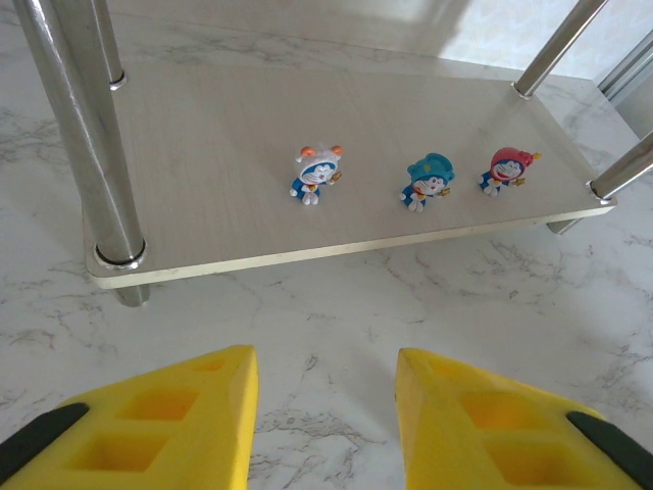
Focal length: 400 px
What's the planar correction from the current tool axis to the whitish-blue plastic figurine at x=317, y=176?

0.010 metres left, 0.024 metres down

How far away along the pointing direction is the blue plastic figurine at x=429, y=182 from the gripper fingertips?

0.220 metres

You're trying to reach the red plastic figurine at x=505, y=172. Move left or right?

right

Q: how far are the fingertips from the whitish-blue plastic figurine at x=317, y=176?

0.199 metres

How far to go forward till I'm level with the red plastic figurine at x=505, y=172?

0.266 metres

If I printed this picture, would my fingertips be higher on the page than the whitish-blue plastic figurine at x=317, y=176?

no

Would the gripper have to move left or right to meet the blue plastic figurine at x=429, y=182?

right

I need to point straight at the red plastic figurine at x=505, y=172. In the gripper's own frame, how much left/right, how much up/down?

0.151 metres right, 0.044 metres down

